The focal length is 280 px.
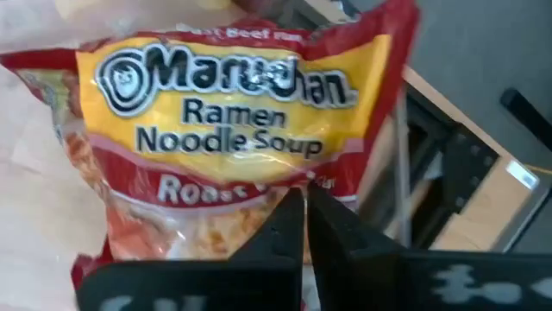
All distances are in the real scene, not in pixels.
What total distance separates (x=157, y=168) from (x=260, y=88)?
0.049m

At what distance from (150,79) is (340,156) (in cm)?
7.6

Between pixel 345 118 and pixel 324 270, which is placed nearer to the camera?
pixel 324 270

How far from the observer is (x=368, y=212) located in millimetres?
232

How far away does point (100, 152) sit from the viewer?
0.346 feet

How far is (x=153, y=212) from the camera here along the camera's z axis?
4.33 inches

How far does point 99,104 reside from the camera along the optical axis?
102mm

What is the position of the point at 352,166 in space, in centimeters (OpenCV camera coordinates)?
(3.0, 0.4, 10.9)

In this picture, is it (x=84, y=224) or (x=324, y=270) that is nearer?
(x=324, y=270)

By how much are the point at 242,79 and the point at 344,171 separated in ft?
0.171

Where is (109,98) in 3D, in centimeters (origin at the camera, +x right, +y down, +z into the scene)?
(-6.0, -2.1, 10.1)

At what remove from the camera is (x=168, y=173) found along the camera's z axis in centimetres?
10.6

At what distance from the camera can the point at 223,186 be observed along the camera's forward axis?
109mm

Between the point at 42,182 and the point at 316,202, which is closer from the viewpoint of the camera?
the point at 316,202

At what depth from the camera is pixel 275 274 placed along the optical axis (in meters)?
0.034

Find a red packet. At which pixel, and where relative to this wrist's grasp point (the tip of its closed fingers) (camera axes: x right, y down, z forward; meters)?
(233, 95), offset (-0.026, -0.041, -0.007)

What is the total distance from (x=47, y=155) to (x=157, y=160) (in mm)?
106

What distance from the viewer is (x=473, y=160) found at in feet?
0.732
